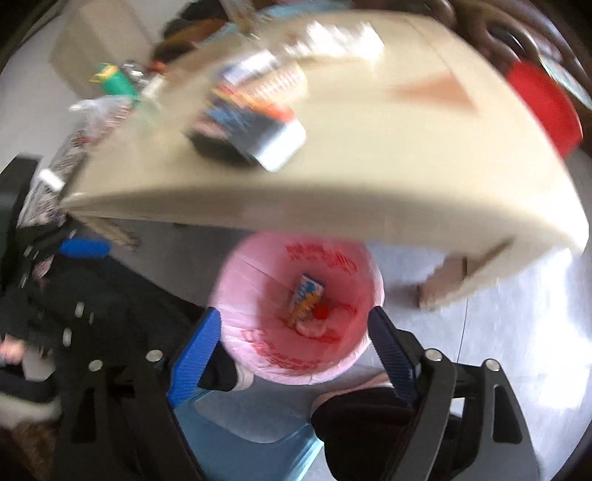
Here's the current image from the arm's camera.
**Question:** From the camera, how far is pixel column 270, row 128, in cm?
**Answer:** 14.1 cm

**Question:** Which object, pixel column 349, row 426 or pixel column 297, row 107, has more distance to the camera?
**Answer:** pixel column 349, row 426

**Question:** If I'm looking through this camera, how far away is pixel column 369, row 230, in cm?
**Answer:** 18.4 cm

